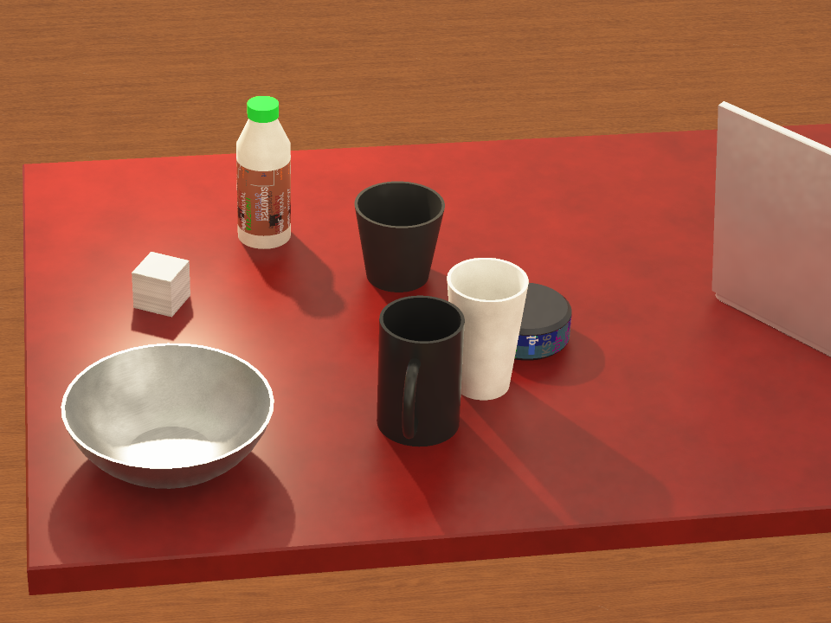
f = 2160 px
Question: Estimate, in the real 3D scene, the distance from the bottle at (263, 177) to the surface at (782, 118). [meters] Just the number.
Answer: 2.12

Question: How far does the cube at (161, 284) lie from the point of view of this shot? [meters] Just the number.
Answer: 1.99

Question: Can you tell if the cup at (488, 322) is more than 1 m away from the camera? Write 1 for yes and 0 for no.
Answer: 1

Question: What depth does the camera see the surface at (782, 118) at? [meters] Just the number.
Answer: 4.00

